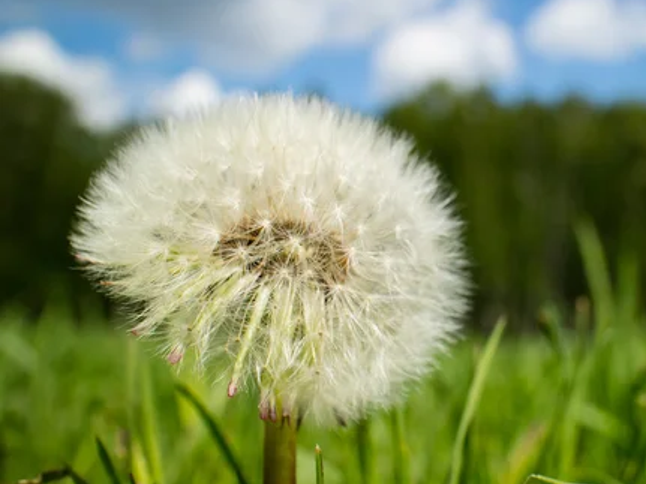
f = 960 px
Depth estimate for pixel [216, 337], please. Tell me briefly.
The depth of pixel [216, 337] is 12.7 cm.
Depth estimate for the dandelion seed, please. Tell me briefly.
The depth of the dandelion seed is 13.0 cm.
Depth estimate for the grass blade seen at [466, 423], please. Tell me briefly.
The depth of the grass blade seen at [466, 423] is 14.8 cm.
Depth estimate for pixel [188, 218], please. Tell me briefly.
The depth of pixel [188, 218] is 13.1 cm.
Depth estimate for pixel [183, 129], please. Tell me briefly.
The depth of pixel [183, 129] is 13.8 cm.
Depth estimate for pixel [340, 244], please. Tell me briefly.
The depth of pixel [340, 244] is 13.3 cm.
